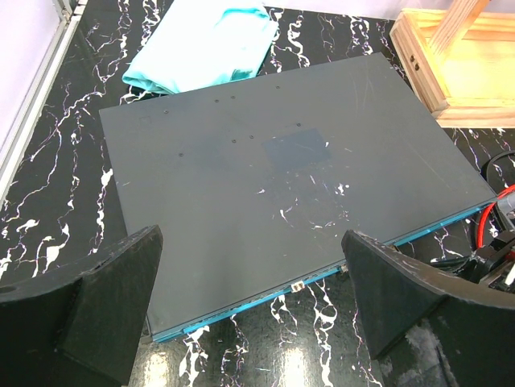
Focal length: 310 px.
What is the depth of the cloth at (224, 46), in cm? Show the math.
Real size ≈ 20.5 cm
Opposite edges: (143, 46), (269, 46)
Size in pixels = 269 - 143 = 126 px
Distance = focal length · real size / size in pixels = 310 · 20.5 / 126 = 50.4 cm
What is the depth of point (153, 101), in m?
0.41
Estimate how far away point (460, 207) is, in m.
0.38
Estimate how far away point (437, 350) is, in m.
0.08
